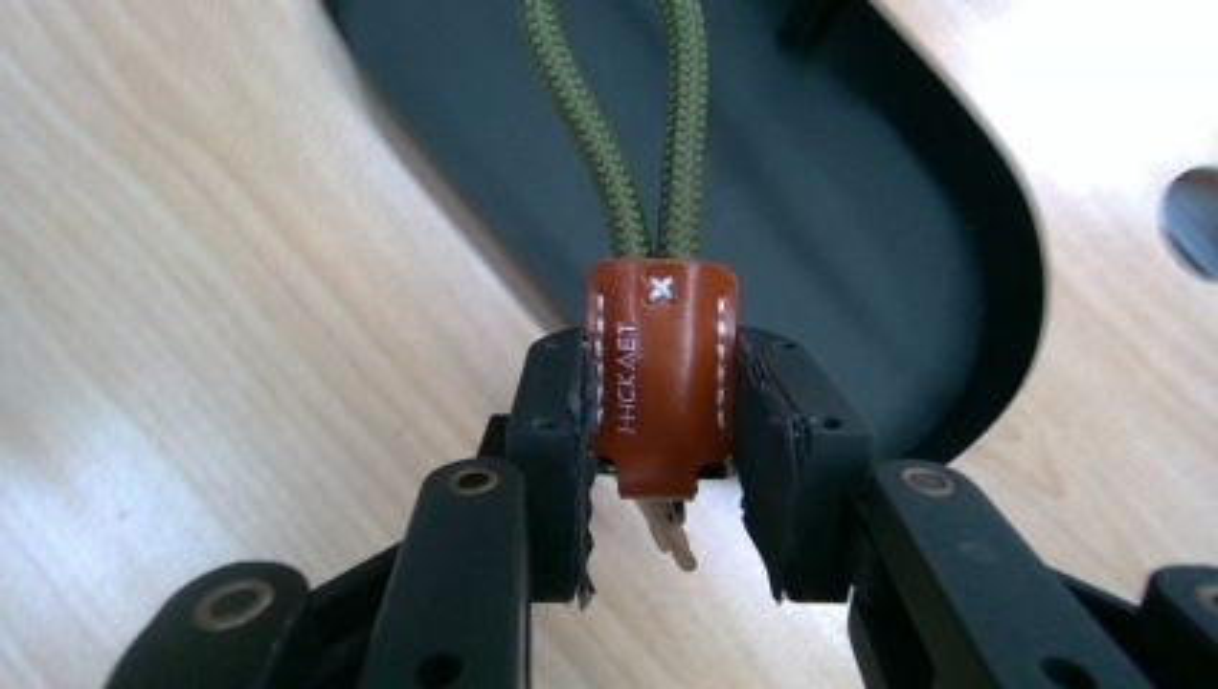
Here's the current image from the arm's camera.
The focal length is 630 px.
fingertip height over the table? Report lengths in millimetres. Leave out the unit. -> 108
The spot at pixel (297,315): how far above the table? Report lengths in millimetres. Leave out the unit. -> 0
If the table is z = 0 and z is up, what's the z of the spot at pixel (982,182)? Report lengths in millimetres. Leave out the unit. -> 18
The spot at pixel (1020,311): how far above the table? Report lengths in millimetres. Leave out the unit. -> 20
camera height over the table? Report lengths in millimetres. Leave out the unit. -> 219
